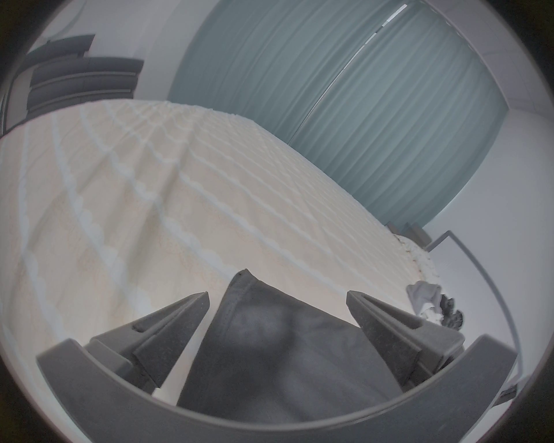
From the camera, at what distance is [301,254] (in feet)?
0.768

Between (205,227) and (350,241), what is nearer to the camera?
(205,227)

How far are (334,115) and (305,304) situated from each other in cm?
141.1

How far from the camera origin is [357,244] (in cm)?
41.3

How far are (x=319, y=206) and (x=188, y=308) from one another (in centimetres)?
42.4

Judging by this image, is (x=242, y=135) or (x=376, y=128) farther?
(x=376, y=128)

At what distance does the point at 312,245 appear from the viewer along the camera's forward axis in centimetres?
27.0

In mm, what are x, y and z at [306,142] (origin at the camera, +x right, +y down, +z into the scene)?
(271, -701, 1240)

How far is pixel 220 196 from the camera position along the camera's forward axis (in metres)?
0.220

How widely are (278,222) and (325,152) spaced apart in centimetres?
123.7

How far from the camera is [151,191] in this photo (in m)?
0.147

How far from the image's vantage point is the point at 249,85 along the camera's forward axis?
108.1 cm

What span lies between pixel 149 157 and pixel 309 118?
4.338ft

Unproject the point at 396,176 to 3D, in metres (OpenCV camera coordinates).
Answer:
(1.134, -0.415, 1.143)

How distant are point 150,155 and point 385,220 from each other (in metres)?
1.822

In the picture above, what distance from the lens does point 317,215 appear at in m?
0.383

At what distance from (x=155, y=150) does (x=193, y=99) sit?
1764 mm

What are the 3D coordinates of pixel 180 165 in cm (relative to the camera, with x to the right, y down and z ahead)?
(-15.5, -9.0, 21.0)

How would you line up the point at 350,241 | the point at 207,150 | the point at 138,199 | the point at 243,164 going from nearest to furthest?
the point at 138,199 < the point at 207,150 < the point at 243,164 < the point at 350,241

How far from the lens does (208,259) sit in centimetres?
14.4

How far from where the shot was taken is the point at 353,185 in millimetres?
1306

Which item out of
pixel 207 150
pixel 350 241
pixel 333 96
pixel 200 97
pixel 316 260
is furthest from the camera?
pixel 200 97

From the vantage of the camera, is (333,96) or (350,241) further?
(333,96)
